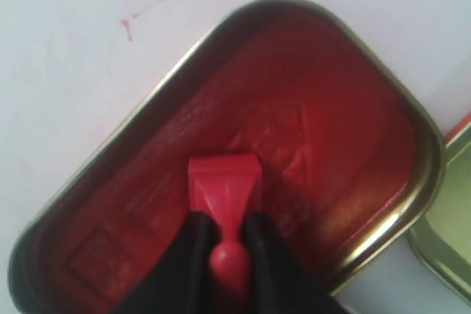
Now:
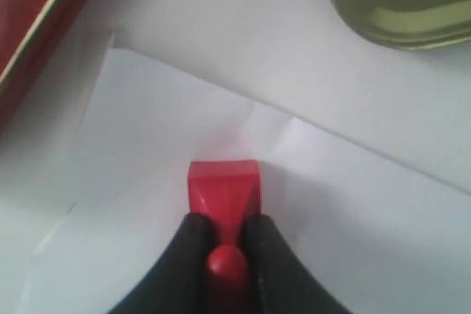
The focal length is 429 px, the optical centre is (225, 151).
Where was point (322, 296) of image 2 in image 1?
on the gripper
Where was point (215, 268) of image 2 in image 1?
moved
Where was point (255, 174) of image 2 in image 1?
moved
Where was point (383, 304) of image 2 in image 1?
out of view
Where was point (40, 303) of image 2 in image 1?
out of view
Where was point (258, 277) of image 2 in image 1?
on the gripper
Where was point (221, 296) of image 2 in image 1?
moved
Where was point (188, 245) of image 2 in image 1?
on the gripper
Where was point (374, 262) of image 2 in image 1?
out of view
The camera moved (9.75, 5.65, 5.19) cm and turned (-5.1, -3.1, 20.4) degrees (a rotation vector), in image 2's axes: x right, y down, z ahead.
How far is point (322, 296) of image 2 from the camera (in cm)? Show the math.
Match in image 1: it moves with the camera, so can't triangulate
Depth by eye ~ 7.9 cm
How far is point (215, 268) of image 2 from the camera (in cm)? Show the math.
Match in image 1: it moved, so can't triangulate
Depth by eye ~ 9.5 cm
